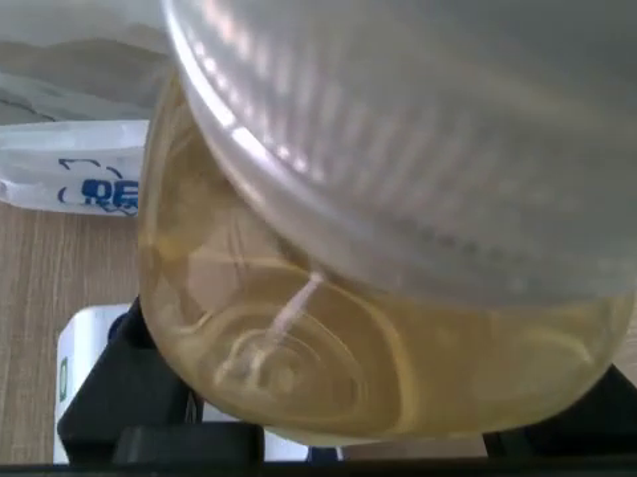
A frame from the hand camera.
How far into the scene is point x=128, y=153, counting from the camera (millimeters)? 230 millimeters.
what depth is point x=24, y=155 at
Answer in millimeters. 218 millimeters.
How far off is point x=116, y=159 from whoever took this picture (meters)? 0.232 meters.
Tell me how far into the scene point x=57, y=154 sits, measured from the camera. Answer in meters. 0.218 meters.
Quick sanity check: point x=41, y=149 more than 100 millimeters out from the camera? Yes.
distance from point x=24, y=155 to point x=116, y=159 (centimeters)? 4.6 centimeters.
